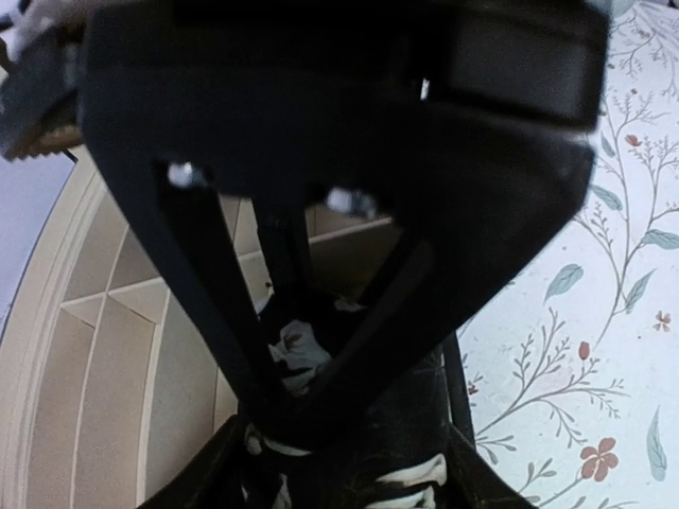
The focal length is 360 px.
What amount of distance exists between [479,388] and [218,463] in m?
0.112

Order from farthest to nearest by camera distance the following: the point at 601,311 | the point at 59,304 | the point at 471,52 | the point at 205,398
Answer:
the point at 59,304
the point at 205,398
the point at 601,311
the point at 471,52

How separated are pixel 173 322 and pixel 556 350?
0.172 meters

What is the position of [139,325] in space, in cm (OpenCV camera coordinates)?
(-12.0, 4.6, 19.7)

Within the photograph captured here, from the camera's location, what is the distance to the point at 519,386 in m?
0.131

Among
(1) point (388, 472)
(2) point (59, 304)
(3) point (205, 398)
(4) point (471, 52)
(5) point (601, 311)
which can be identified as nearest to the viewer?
(4) point (471, 52)

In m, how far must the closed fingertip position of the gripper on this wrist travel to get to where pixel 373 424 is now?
0.031

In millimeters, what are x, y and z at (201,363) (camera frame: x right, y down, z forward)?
(-66, 56, 163)

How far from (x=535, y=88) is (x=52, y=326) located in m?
0.268

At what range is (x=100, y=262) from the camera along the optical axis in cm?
24.0

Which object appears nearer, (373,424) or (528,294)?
(373,424)

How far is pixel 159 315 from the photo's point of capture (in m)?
0.201

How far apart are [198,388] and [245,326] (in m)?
0.120

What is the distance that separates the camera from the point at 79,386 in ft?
0.624

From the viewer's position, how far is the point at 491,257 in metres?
0.040

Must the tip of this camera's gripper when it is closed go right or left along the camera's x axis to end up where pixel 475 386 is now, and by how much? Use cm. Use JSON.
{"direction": "right", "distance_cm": 5.9}

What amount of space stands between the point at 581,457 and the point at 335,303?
121 millimetres

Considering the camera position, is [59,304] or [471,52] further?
[59,304]

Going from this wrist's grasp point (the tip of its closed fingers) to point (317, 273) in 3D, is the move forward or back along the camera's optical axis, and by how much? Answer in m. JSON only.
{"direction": "forward", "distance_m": 0.076}

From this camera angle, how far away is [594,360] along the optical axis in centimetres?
12.3

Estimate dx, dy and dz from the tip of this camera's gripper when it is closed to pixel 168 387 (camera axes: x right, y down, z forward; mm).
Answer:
(-72, 7, 42)

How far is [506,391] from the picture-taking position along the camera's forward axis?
0.132 metres

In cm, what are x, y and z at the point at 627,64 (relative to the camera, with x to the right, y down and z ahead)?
(24.1, -15.3, 20.4)

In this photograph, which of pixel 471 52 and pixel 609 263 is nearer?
pixel 471 52

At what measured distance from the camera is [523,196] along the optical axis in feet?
0.114

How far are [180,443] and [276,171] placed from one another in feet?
0.473

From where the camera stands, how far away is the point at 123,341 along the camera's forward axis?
0.592 feet
